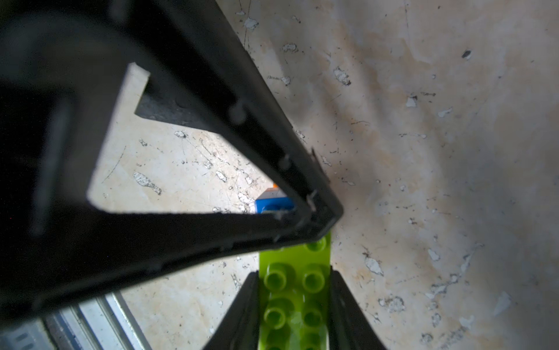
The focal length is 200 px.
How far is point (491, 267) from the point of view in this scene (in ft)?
0.486

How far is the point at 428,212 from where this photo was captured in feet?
0.486

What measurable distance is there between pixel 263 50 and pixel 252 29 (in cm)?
1.7

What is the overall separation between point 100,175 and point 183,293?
0.398 feet

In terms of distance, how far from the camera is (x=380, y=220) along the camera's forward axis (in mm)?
152

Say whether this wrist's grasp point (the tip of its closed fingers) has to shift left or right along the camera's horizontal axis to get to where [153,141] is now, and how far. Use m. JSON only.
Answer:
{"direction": "left", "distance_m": 0.111}

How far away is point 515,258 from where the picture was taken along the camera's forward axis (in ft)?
0.478

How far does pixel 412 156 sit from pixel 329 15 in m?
0.113

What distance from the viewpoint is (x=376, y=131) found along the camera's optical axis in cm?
14.5

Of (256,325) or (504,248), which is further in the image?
(504,248)

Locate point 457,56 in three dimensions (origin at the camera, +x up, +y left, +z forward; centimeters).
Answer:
(7.3, -11.8, 13.5)

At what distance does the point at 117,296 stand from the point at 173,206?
10.3 centimetres

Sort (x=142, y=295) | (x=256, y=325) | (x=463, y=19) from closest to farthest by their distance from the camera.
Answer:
(x=256, y=325) → (x=463, y=19) → (x=142, y=295)

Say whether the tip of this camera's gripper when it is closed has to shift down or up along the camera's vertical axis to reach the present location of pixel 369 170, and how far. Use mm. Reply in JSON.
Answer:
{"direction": "up", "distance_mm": 51}

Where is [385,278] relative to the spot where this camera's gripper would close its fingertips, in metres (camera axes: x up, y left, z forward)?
(-0.029, -0.079, 0.062)

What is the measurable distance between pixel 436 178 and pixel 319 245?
118 mm

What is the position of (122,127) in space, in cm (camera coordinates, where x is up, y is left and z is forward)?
(3.4, 13.8, 16.5)

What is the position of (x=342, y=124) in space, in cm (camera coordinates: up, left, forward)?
(3.3, -4.2, 14.7)

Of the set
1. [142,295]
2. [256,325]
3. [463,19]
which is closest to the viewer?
[256,325]

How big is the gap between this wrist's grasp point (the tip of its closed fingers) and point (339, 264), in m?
0.080

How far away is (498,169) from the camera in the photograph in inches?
5.51

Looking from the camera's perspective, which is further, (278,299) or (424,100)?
(424,100)

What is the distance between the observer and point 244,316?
6.6cm

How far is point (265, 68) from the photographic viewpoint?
14.8 centimetres

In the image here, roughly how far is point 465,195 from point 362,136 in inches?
3.37

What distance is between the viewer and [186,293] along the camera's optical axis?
0.176 metres

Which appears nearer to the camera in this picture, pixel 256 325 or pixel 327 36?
pixel 256 325
